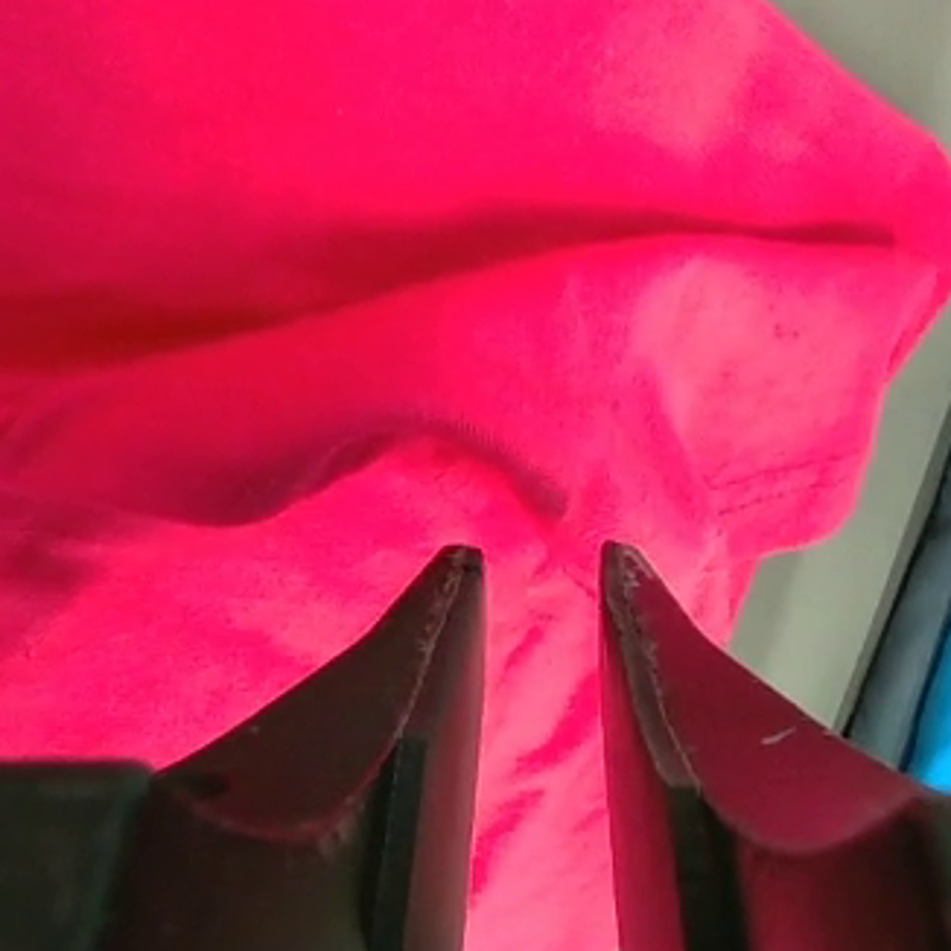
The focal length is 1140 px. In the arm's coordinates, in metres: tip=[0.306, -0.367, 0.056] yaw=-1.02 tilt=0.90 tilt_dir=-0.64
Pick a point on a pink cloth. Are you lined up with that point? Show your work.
Pink cloth: pixel (182, 176)
Spot straight below the gripper: (392, 490)
Error right in the image: about -0.021 m
Error up in the image: about 0.052 m
Image right, in the arm's axes = (cos(yaw), sin(yaw)) = (cos(-1.02), sin(-1.02)) = (0.523, -0.852)
Image up, in the arm's axes = (-sin(yaw), cos(yaw)) = (0.852, 0.523)
Move = error right * image right + error up * image up = -0.021 * (0.523, -0.852) + 0.052 * (0.852, 0.523) = (0.033, 0.045) m
Goal = tip + move = (0.306, -0.367) + (0.033, 0.045) = (0.339, -0.322) m
Distance to move = sqrt(0.033^2 + 0.045^2) = 0.056 m
Lined up (within 0.02 m)? 0.056 >= 0.02, so no
